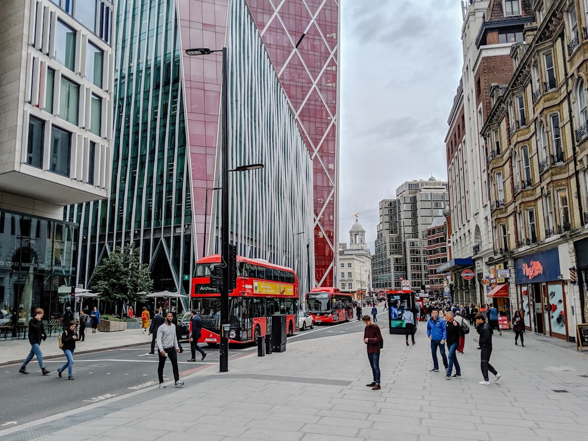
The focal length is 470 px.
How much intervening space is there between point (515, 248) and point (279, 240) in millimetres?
42427

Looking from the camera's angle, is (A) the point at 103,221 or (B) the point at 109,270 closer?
(B) the point at 109,270

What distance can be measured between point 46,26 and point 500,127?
1148 inches

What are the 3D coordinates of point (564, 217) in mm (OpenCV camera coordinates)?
(12612, -151, 22125)

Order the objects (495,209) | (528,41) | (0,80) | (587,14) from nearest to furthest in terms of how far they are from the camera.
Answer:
(587,14) → (0,80) → (528,41) → (495,209)

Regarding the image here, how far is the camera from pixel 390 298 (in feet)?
99.7

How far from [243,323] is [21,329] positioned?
42.3 feet

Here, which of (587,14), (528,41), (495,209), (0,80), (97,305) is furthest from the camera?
(97,305)

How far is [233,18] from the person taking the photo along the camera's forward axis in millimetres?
54188

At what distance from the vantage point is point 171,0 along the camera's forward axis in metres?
51.2

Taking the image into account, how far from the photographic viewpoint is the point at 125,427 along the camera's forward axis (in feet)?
23.1

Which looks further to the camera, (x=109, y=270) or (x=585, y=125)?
(x=109, y=270)

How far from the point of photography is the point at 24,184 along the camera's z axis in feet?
80.2

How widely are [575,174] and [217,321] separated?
16.7 m

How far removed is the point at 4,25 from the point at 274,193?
1858 inches

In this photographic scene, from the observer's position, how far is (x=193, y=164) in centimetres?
4666

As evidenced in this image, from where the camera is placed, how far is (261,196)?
203ft

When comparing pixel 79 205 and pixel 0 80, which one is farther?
pixel 79 205

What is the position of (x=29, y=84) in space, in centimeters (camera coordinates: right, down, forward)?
(-1298, -666, 2328)

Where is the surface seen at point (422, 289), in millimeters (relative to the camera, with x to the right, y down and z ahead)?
(12231, 6521, 45125)

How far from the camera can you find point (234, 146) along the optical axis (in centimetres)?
5209

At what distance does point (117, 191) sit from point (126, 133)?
6569 millimetres

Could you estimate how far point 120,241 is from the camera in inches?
1982
